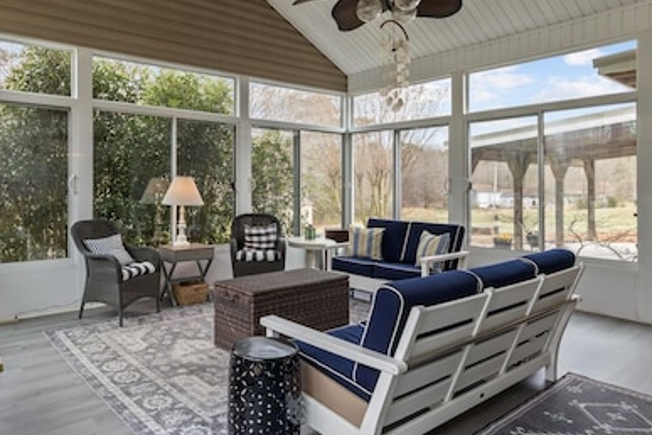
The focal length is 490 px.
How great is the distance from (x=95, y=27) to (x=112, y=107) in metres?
0.85

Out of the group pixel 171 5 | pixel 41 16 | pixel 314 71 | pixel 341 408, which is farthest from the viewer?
pixel 314 71

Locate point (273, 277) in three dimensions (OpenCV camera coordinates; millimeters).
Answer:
(-473, 513, 4191)

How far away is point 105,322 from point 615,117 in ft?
18.4

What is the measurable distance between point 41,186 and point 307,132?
3893mm

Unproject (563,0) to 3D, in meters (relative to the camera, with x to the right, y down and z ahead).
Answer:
(2.44, -2.28, 5.44)

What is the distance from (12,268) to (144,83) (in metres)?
2.52

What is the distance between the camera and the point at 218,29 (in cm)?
605

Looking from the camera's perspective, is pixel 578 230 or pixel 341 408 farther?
pixel 578 230

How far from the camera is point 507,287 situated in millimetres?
2475

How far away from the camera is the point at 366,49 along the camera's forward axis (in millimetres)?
7027

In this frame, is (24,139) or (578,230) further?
(578,230)

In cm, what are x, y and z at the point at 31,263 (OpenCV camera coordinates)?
(-304, 48, 466)

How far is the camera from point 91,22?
493cm

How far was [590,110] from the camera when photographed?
5665 mm

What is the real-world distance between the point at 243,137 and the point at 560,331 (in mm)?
4411

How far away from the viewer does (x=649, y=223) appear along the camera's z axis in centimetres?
529

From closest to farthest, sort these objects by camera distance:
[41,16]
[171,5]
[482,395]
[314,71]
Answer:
1. [482,395]
2. [41,16]
3. [171,5]
4. [314,71]

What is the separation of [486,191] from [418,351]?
4732 mm

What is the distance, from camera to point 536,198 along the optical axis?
6.10m

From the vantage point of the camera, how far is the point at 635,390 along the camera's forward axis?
3.47 meters

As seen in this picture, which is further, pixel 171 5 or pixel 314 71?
pixel 314 71

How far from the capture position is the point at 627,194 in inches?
215
